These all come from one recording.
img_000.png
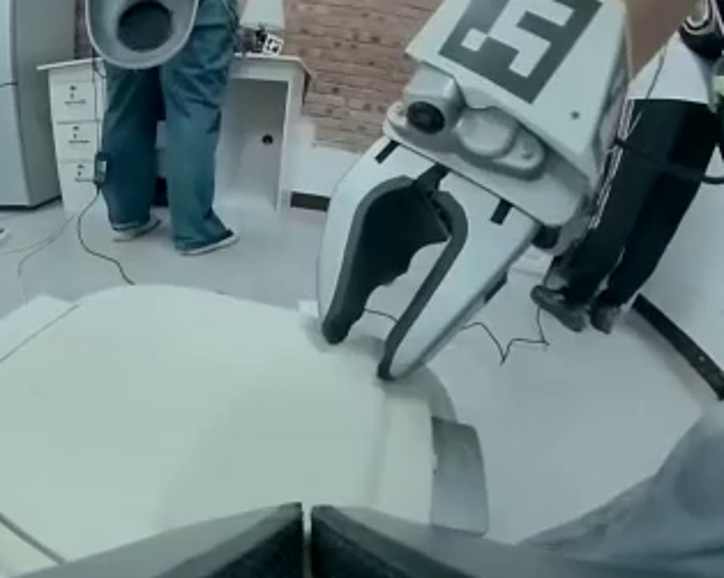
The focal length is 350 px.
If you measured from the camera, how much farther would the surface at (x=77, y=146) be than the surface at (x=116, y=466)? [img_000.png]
That's about 47 in.

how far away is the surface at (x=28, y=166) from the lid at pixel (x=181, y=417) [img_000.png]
Somewhere around 83 in.

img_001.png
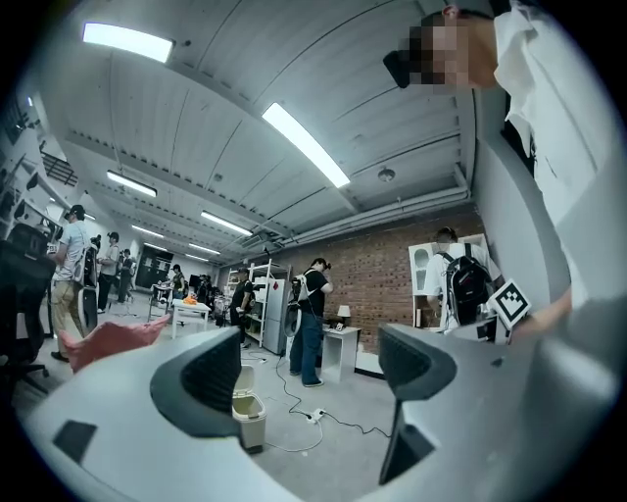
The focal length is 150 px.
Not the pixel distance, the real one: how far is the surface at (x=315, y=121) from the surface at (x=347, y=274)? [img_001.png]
The distance is about 95 in.

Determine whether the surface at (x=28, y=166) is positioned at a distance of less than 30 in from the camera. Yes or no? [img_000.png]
no

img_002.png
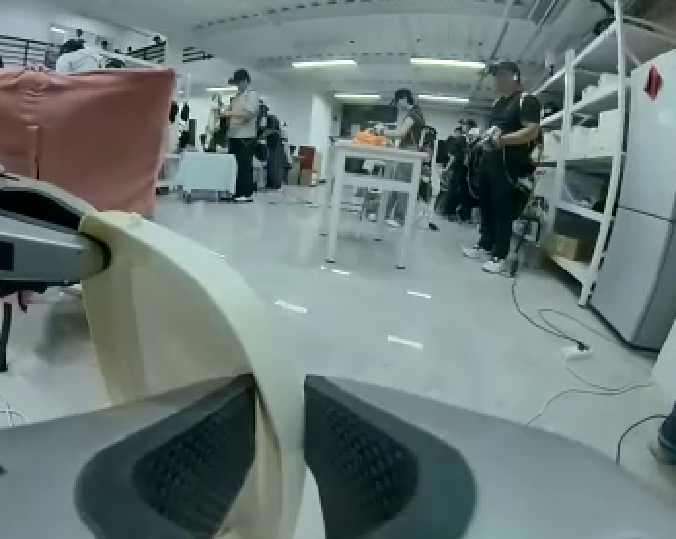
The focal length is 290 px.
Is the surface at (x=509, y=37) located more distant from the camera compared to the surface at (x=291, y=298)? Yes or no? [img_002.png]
yes

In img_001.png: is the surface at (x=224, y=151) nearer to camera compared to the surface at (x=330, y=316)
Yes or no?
yes

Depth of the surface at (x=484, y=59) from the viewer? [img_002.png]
That's 169 in.

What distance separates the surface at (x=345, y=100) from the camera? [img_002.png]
About 182 in.

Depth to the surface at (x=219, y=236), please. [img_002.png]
The depth is 89 in.

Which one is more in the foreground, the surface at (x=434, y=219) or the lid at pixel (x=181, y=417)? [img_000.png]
Pretty sure it's the lid at pixel (x=181, y=417).

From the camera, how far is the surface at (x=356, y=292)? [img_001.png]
The surface at (x=356, y=292) sits about 99 in away.

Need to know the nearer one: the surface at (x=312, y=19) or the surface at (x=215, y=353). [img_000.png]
The surface at (x=215, y=353), by the look of it.

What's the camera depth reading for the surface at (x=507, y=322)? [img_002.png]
59 in from the camera.

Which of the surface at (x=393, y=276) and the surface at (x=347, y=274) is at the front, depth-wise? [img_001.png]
The surface at (x=393, y=276), I think.

